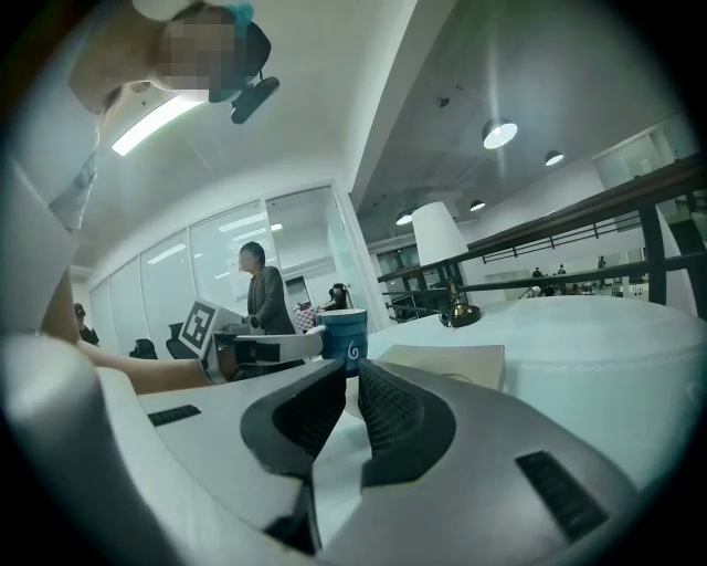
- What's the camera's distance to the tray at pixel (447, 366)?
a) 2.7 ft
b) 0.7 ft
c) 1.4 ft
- b
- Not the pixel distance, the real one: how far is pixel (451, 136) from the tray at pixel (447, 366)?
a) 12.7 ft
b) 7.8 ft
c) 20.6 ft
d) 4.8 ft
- a
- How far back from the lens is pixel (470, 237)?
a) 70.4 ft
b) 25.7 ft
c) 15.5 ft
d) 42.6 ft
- c
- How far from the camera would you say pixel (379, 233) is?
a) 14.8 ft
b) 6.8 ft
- a
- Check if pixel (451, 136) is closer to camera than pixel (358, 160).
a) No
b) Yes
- a
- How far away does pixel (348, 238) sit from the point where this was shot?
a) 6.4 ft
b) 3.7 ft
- a
